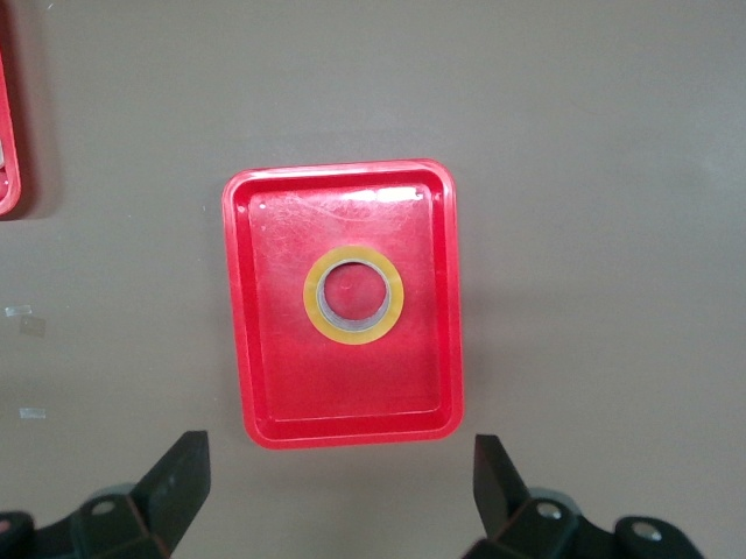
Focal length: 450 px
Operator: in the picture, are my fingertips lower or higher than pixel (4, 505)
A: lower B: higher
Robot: B
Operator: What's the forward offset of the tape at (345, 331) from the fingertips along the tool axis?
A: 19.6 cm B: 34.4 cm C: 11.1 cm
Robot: B
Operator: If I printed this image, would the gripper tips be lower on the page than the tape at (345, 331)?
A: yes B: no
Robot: A
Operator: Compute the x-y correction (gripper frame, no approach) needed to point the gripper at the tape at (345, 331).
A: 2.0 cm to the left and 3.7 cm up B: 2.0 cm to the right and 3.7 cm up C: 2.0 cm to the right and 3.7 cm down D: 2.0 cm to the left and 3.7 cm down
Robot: D
